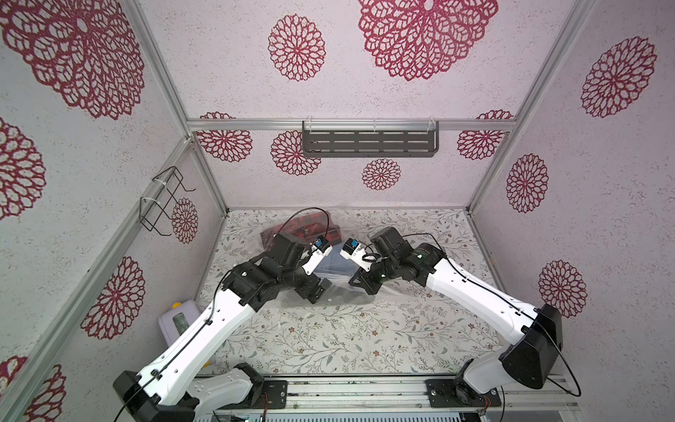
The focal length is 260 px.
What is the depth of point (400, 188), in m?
1.202
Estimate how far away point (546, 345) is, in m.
0.412
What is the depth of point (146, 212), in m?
0.728
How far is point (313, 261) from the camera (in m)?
0.618
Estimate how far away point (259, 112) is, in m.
0.923
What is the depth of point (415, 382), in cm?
79.0
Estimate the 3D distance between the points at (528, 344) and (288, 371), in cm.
64.6
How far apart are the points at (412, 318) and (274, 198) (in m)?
0.790
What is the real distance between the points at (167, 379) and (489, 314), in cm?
53.4
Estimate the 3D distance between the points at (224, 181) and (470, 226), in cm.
113.1
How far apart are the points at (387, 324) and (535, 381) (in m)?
0.484
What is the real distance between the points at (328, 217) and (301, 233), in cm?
15.1
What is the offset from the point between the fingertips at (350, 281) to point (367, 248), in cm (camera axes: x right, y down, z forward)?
3.9, -10.1, -8.6
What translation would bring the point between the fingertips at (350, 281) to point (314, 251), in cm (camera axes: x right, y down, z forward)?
-9.0, -9.6, -15.1
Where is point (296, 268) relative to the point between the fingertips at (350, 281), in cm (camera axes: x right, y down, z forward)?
-13.2, -5.6, -15.5
